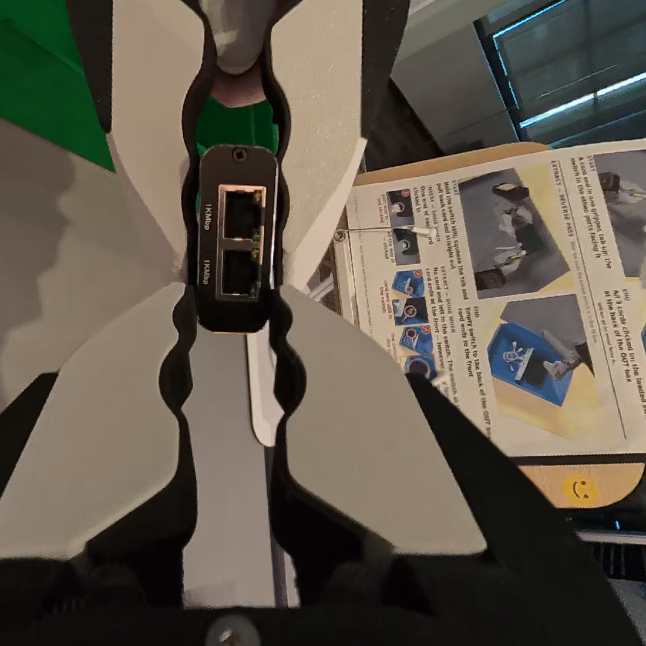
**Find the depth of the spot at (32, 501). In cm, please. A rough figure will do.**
Close to 6 cm.

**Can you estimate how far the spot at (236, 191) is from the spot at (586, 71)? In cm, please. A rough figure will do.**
The distance is about 569 cm.

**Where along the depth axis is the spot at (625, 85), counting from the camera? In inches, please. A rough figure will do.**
Its depth is about 201 in.

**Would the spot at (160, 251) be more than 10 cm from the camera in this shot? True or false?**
true

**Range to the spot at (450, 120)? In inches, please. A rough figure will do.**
198 in or so.

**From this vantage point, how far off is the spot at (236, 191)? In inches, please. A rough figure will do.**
5 in from the camera.

